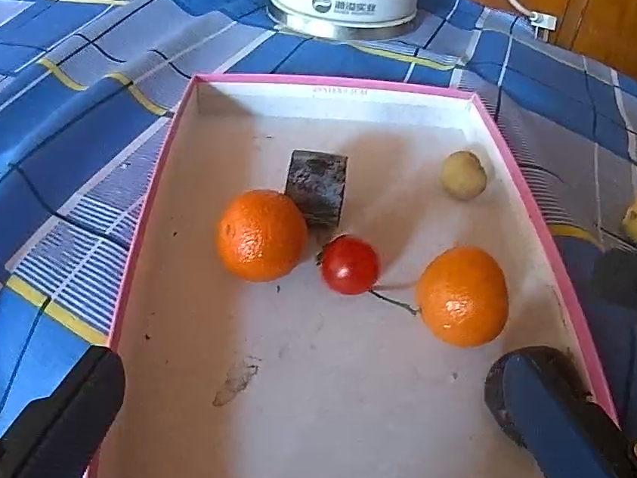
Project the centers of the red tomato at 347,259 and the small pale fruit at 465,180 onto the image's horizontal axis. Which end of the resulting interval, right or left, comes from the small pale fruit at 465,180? right
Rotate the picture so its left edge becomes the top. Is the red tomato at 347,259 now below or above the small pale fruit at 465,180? above
